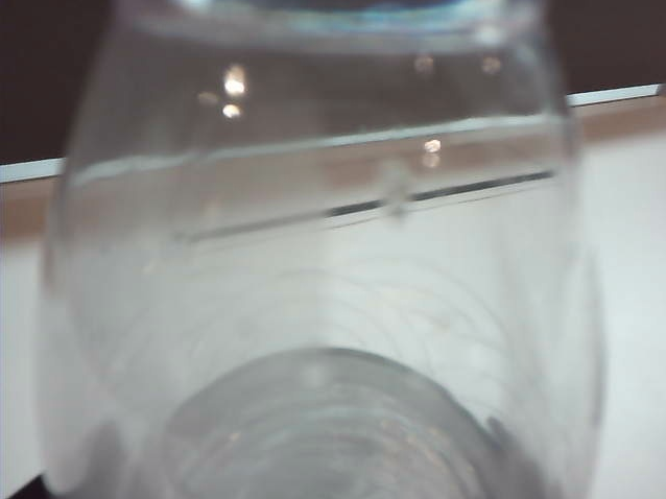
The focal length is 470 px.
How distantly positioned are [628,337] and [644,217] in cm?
16.5

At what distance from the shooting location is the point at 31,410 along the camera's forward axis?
24.0 cm

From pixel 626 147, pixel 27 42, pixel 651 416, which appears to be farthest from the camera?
pixel 626 147

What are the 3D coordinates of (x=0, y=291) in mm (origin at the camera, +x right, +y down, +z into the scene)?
(-215, 27, 312)

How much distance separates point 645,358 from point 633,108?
1.577 feet

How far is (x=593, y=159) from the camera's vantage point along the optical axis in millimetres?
492

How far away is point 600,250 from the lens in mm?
361

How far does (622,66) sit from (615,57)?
0.074 feet

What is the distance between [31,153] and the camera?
408 millimetres

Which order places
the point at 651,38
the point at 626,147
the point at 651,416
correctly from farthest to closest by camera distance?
the point at 651,38 > the point at 626,147 > the point at 651,416

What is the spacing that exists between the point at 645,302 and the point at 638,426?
108 mm

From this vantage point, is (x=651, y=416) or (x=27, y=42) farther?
(x=27, y=42)

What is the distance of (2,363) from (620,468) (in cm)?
32.1

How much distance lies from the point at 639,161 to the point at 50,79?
1.820ft

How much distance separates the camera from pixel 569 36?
0.532m

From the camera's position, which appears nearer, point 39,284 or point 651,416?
point 651,416

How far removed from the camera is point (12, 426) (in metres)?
0.233

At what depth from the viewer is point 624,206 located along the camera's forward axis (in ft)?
1.363

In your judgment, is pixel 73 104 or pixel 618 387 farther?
pixel 73 104

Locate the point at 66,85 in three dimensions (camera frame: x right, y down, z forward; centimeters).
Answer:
(-21.2, -13.1, 38.4)

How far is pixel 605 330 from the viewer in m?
0.291

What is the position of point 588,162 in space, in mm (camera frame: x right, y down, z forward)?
(263, -90, 487)

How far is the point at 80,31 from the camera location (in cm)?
36.4
